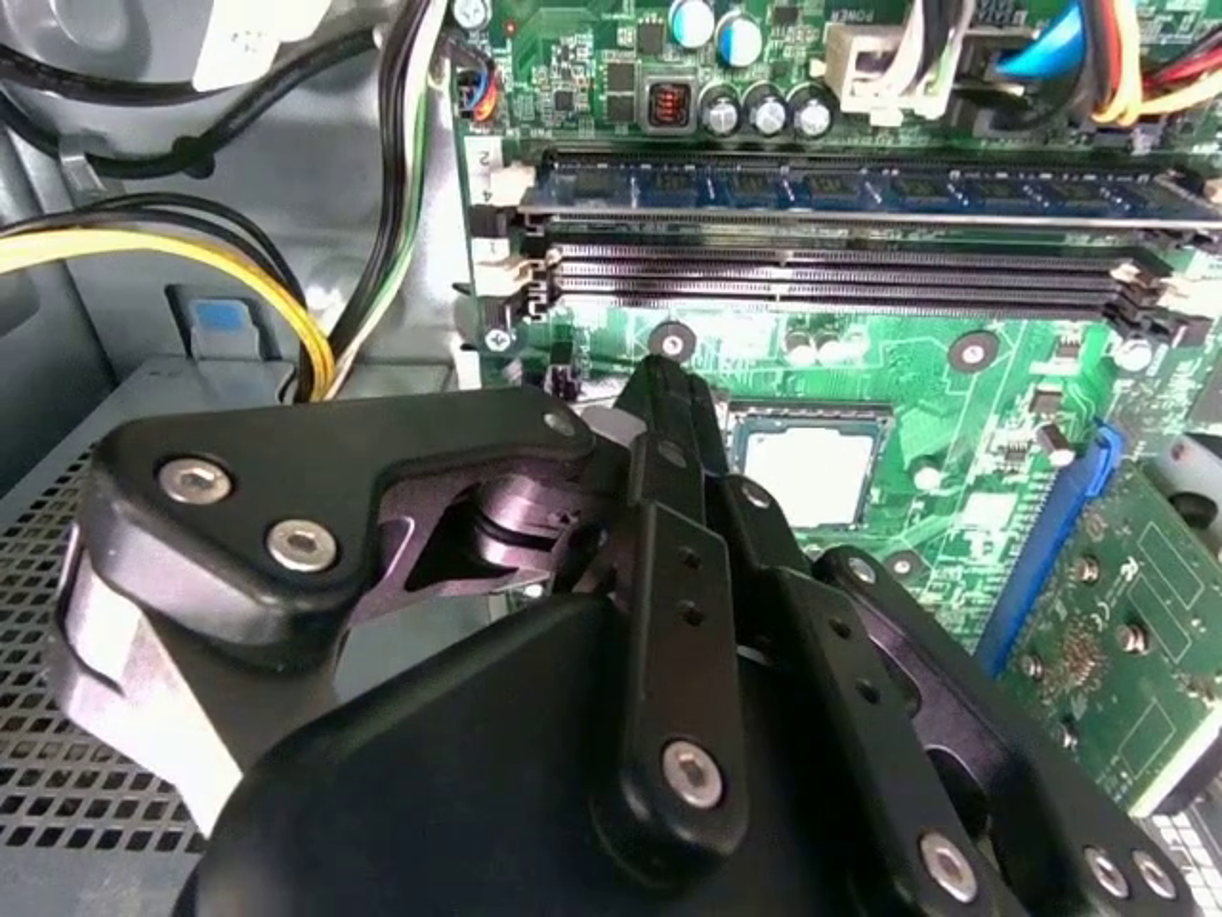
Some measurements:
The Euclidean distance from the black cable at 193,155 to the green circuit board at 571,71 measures 3.6 inches.
